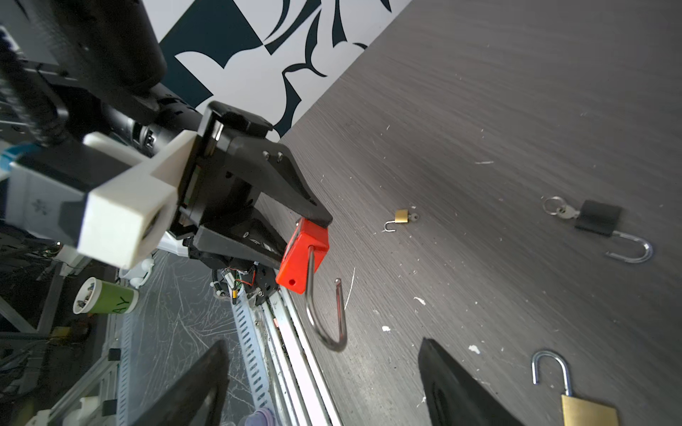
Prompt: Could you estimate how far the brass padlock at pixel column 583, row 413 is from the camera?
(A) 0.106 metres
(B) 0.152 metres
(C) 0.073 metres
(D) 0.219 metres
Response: D

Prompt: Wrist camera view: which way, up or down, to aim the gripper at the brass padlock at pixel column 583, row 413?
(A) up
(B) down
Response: B

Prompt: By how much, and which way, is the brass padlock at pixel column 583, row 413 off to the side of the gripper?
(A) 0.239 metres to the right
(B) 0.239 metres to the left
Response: A

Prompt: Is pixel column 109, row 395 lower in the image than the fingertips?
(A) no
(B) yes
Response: B

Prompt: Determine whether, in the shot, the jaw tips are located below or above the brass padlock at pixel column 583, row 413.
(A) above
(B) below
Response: A

